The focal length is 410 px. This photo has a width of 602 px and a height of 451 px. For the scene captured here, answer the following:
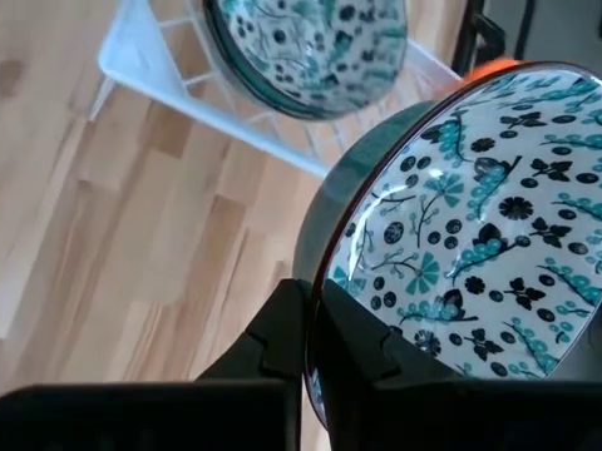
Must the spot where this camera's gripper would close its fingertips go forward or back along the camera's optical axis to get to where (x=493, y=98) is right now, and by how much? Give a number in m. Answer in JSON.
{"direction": "forward", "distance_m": 0.022}

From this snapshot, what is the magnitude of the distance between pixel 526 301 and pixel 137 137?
13.02 inches

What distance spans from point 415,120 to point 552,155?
3.26 inches

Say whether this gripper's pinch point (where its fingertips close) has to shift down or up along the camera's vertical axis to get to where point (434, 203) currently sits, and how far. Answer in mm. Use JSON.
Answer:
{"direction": "up", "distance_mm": 27}

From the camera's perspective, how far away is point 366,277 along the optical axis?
0.154 meters

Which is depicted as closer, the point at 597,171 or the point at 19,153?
the point at 597,171

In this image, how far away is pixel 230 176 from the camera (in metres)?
0.414

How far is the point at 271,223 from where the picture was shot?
44.2 cm

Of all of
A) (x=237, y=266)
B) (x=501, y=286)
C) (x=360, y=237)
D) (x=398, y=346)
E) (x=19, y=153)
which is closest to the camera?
(x=398, y=346)

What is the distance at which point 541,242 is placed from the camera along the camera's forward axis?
16.6 cm

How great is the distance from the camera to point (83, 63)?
0.337 meters

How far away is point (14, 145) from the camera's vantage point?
1.018 feet

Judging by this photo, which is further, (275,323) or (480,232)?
(480,232)

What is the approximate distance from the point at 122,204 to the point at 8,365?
0.526ft

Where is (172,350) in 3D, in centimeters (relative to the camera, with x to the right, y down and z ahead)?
(-12.5, 12.1, 38.3)

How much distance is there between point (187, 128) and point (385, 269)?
294 mm

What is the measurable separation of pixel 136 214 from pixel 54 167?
0.257 ft

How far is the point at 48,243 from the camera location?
0.324m

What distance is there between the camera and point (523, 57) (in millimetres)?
2222

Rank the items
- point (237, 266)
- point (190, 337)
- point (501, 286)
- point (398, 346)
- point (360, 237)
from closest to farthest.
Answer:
point (398, 346) < point (360, 237) < point (501, 286) < point (190, 337) < point (237, 266)

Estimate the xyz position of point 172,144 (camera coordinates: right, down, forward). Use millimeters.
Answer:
(-124, -78, 381)

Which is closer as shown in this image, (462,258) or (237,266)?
(462,258)

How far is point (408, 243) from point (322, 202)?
2.57 inches

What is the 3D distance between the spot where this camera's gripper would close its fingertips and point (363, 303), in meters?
0.050

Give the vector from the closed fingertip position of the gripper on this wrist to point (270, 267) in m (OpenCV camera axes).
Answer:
(-0.036, 0.027, 0.332)

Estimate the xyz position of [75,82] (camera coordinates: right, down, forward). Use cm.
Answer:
(-19.6, -12.5, 33.5)

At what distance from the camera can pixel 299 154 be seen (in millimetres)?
287
